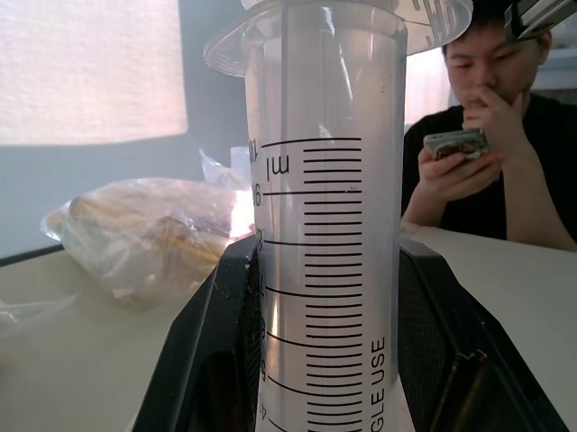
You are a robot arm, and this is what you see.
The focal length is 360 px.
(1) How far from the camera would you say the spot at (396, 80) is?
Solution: About 8.1 centimetres.
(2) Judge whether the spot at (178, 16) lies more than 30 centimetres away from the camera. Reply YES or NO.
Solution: YES
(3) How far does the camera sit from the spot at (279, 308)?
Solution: About 8.5 centimetres.
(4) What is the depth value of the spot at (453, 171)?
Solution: It's roughly 52.7 centimetres from the lens.
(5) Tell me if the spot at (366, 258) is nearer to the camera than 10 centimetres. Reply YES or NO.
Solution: YES
